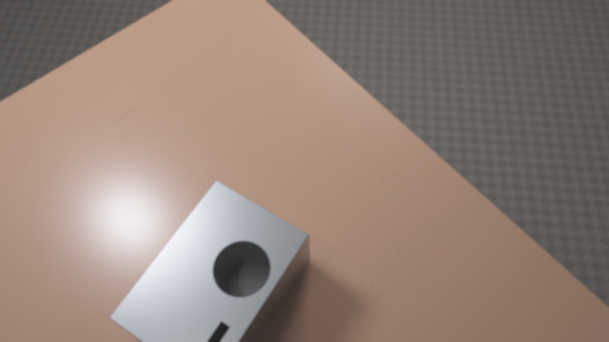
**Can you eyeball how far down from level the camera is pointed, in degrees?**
63

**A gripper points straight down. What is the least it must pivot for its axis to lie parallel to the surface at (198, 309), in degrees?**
90

